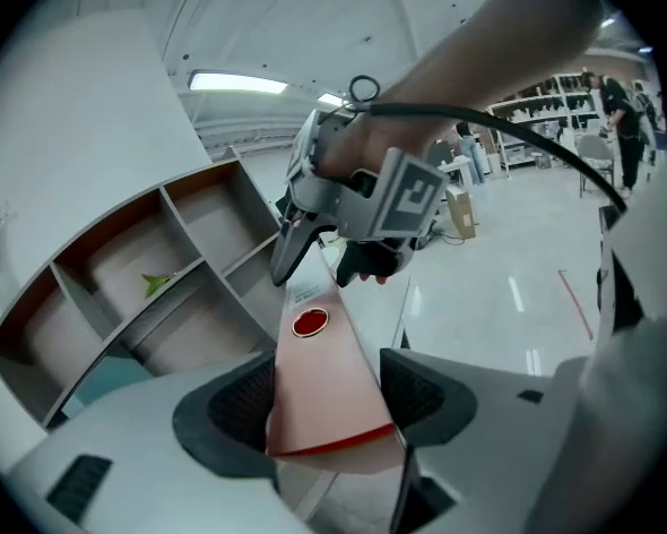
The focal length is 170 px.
Q1. the depth at pixel [245, 323] (inches)? Number only.
A1. 20.4

Q2. How far is pixel [208, 325] from where the picture was taken (inches)? Number only.
A2. 17.2

Q3. How far do you reckon pixel [398, 164] is from pixel [210, 130] (inches)? Number only.
A3. 119.8

